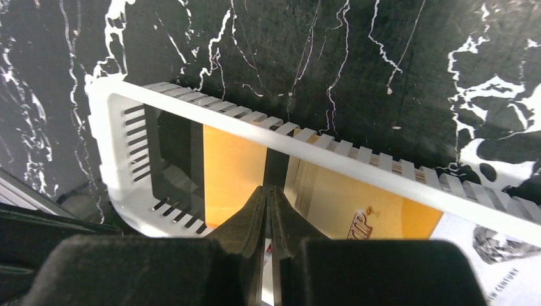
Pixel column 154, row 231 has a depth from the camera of 184mm.
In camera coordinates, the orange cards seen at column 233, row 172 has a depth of 161mm.
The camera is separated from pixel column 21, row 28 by 214mm.
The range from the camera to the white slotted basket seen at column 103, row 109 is 152mm.
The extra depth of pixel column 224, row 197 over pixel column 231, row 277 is 125mm.
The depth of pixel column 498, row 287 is 117mm.
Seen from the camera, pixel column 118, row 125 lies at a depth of 163mm.
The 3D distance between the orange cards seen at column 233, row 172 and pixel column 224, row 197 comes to 21mm.
